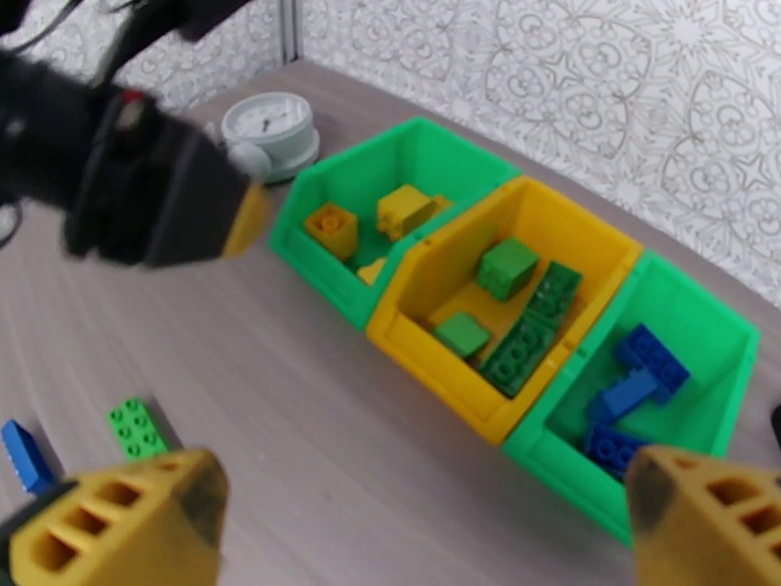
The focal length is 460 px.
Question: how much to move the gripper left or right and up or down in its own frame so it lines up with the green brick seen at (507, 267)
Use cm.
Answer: The sideways and vertical offset from the gripper's axis to the green brick seen at (507, 267) is 5.7cm to the right and 8.9cm down.

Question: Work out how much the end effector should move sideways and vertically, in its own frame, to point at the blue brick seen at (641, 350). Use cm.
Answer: The in-plane displacement from the gripper axis to the blue brick seen at (641, 350) amounts to 16.3cm to the right and 13.3cm down.

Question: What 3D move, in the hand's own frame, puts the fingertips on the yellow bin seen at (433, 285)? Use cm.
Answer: Using the gripper's own axes, the move from the fingertips to the yellow bin seen at (433, 285) is 0.1cm to the left, 8.9cm down and 23.2cm forward.

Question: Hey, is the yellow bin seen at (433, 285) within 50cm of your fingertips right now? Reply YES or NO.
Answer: YES

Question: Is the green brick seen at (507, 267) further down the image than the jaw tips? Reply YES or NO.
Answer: NO.

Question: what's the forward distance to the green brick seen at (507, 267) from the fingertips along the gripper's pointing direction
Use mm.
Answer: Close to 260mm.

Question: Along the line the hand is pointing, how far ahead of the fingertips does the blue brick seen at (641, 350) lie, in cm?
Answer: Approx. 20.2cm.

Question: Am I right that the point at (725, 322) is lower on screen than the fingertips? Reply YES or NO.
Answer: NO.

